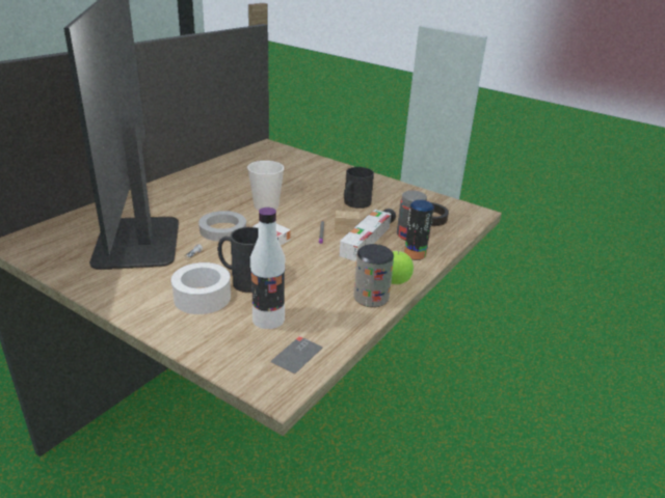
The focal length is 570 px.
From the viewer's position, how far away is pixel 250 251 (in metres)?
1.118

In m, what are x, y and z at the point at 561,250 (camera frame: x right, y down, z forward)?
(1.124, 0.008, 2.740)

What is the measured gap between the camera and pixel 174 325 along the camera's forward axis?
107.0 cm

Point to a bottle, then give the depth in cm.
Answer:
(268, 274), 100.9 cm

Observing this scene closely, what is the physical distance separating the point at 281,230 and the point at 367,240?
0.203 meters

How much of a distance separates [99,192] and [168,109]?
69.6 cm

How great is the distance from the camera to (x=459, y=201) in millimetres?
1596

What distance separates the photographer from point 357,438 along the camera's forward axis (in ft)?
5.569

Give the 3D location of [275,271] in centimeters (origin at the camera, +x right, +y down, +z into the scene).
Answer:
(-9.9, 3.9, 101.1)

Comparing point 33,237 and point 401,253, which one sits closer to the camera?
point 401,253

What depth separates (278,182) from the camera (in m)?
1.451

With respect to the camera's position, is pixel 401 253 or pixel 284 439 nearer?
pixel 401 253

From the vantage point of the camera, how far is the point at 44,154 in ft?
4.356

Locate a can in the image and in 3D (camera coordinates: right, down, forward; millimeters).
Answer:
(373,275), at (80, 51, 1099)

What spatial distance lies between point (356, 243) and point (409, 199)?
17.0 cm

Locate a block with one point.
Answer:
(346,221)

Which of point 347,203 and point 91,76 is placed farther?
point 347,203

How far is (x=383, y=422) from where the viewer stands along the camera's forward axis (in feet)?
5.750

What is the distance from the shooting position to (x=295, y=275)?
123.2cm

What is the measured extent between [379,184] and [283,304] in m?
0.713
